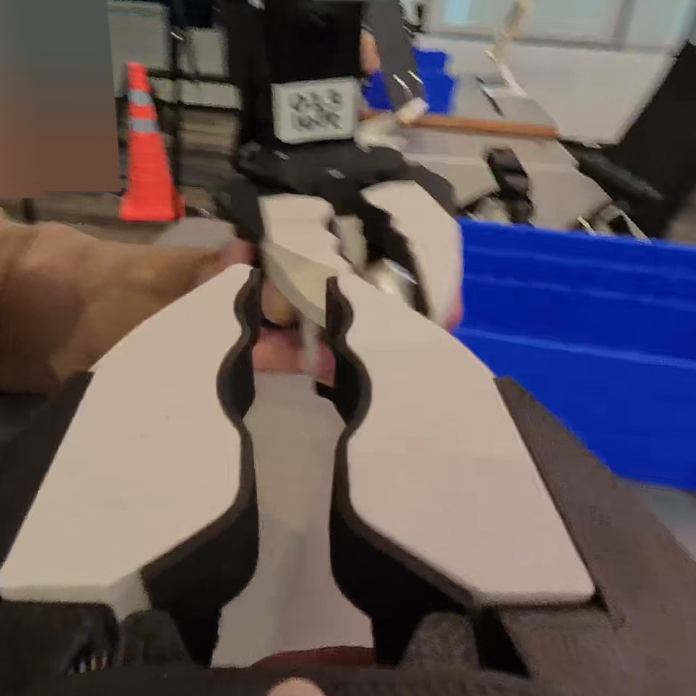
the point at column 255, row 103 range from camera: 219 centimeters.
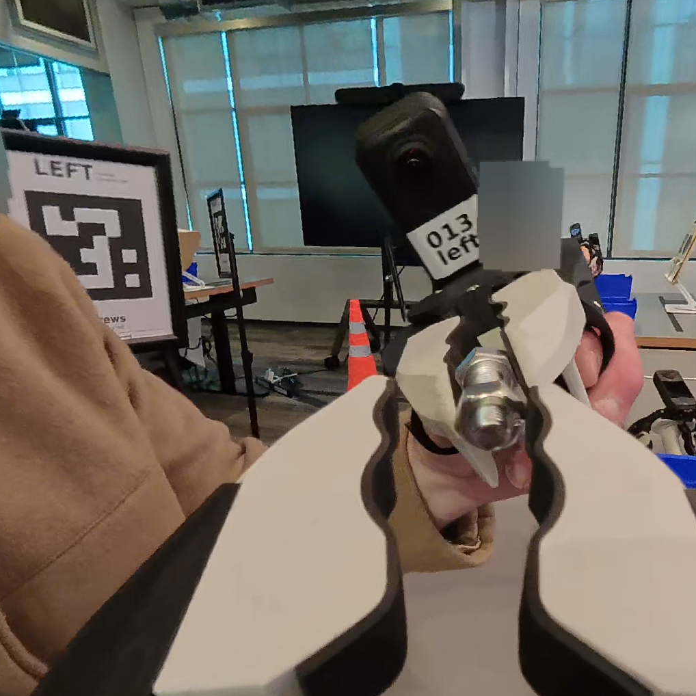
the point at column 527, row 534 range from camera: 55 centimeters.
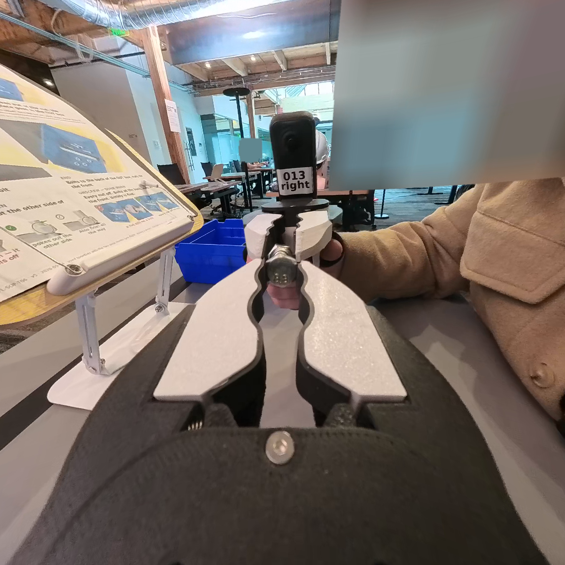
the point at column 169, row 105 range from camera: 383 centimeters.
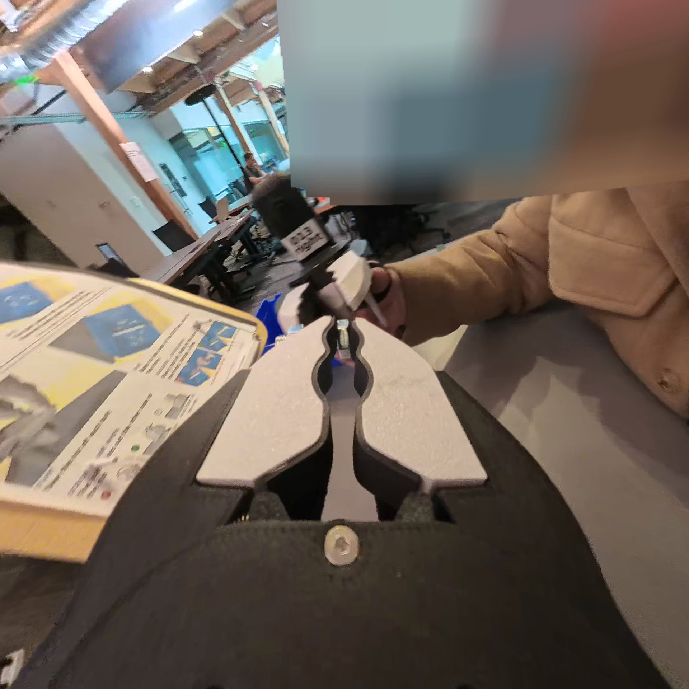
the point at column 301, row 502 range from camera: 37 centimeters.
